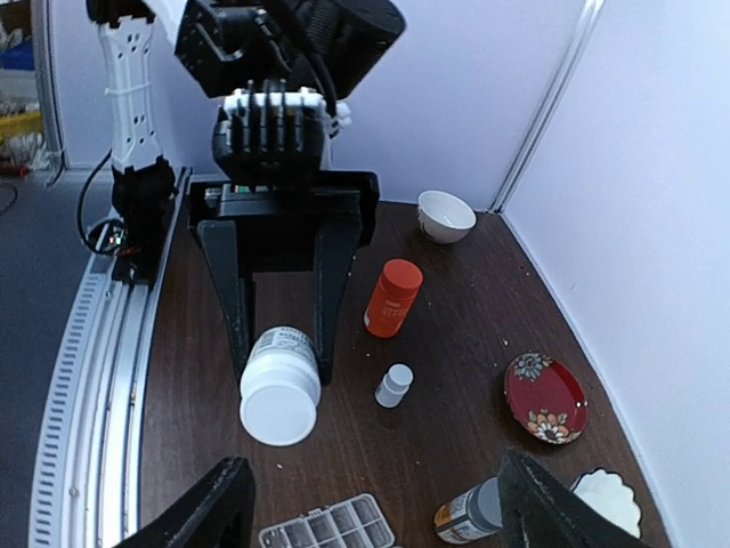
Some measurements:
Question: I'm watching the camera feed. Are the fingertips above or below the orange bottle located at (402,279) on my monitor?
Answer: The fingertips appear below the orange bottle located at (402,279) in the picture.

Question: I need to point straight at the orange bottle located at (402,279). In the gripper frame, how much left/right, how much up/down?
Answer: You'd move 3.6 cm right and 11.5 cm down.

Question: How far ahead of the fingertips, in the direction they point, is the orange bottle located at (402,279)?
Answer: 37.5 cm forward.

